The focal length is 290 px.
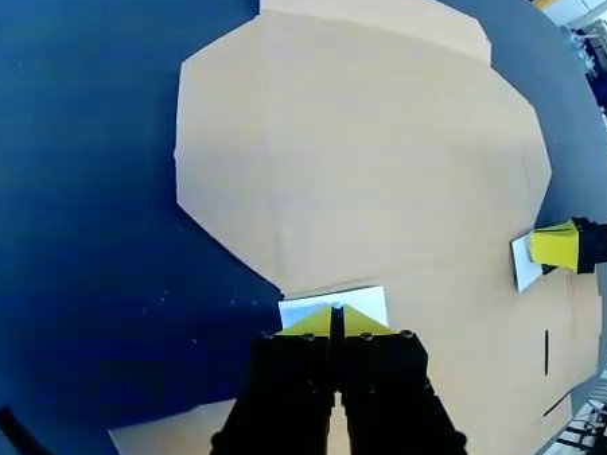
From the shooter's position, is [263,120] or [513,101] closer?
[263,120]

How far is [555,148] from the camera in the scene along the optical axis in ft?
0.60

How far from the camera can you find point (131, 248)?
0.315 feet

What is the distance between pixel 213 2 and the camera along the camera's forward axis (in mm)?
116

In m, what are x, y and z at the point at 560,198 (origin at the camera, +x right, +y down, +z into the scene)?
(0.224, -0.020, 0.173)

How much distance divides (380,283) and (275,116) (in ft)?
0.28

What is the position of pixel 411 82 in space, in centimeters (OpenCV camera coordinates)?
(6.0, -8.2, 13.8)

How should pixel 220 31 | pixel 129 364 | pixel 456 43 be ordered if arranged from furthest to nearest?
pixel 456 43, pixel 220 31, pixel 129 364

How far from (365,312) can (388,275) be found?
2.0 cm

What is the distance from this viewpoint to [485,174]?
144mm

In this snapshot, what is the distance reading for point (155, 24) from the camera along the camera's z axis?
10.6 cm

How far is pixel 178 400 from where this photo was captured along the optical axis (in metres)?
0.09

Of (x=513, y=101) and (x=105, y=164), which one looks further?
(x=513, y=101)

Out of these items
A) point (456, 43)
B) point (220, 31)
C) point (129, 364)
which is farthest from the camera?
point (456, 43)

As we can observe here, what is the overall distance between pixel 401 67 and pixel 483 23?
0.17 m

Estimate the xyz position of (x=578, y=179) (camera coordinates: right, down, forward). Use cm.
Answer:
(28.8, -4.4, 19.2)

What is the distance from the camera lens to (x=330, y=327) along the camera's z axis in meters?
0.09

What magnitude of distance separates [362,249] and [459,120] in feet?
0.34

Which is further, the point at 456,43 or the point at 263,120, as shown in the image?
the point at 456,43

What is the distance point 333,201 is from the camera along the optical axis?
0.385 feet

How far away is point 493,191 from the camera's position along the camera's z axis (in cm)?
14.5

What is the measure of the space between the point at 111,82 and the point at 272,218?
0.10 metres

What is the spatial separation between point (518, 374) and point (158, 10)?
0.32 metres
